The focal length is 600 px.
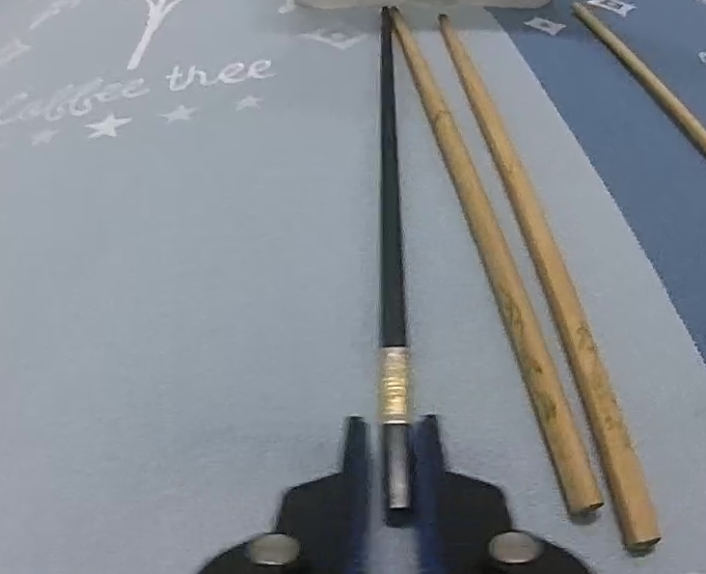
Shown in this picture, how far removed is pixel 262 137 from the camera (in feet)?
0.674

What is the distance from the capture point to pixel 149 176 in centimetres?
19.4

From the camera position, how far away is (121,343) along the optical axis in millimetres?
149

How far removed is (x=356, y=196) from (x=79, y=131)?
121 mm

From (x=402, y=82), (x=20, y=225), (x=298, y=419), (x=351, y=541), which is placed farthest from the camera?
(x=402, y=82)

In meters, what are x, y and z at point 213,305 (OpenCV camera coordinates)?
(-0.038, 0.005, 0.157)

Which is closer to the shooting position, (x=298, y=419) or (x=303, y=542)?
(x=303, y=542)

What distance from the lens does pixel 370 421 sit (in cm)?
13.4

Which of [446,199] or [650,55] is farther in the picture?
[650,55]

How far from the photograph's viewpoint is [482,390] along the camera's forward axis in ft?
0.452

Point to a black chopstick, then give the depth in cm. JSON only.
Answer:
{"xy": [391, 177], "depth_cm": 18.3}

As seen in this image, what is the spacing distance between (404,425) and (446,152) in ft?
0.326

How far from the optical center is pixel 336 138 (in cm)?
20.4

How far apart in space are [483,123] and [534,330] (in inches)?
3.61

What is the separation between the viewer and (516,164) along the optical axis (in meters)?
0.185

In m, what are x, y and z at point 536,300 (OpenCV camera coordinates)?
(0.049, 0.004, 0.154)

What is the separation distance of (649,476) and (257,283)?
11.3 cm

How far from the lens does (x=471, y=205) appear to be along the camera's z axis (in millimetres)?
172
